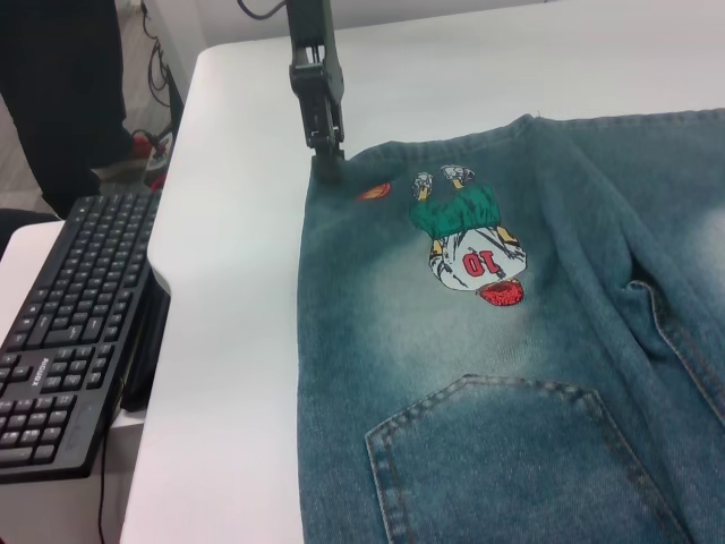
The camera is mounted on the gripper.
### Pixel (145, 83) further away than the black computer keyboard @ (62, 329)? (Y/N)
Y

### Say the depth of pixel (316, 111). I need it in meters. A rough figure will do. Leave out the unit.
0.46

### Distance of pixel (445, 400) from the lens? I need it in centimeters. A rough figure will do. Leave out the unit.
35

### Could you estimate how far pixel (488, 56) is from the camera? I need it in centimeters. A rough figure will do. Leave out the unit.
67

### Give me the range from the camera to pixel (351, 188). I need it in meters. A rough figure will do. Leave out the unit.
0.51

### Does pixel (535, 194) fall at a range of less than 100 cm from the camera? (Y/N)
Y

